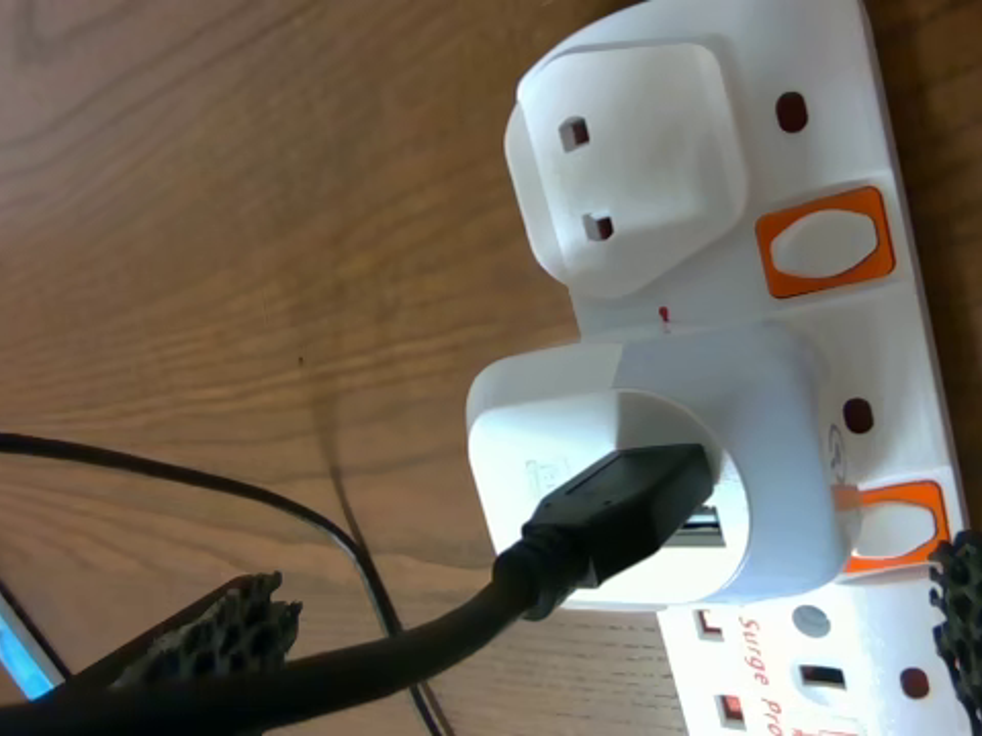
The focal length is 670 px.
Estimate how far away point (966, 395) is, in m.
0.131
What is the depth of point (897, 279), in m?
0.115
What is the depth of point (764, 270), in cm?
11.9
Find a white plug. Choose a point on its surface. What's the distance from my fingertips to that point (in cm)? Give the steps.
Where the fingertips would meet: pixel (581, 609), depth ~ 9.5 cm
White plug: pixel (622, 140), depth ~ 12.4 cm
Forward = object depth - fingertip depth = 12.4 - 9.5 = 2.9 cm
Right of the fingertips ~ 0.8 cm
Down from the fingertips ~ -7.7 cm
Straight-line distance = sqrt(forward**2 + right**2 + down**2) = sqrt(2.9**2 + 0.8**2 + (-7.7)**2) = 8.3 cm
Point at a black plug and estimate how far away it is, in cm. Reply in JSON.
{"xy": [610, 518], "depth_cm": 7.7}
